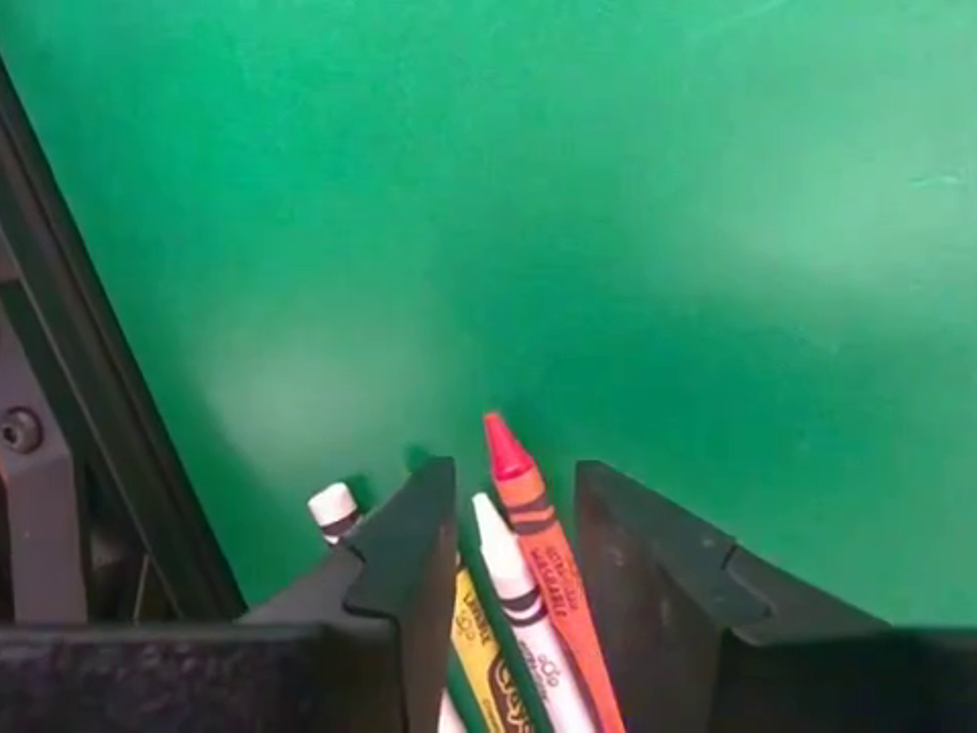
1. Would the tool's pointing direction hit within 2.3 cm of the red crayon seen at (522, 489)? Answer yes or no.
yes
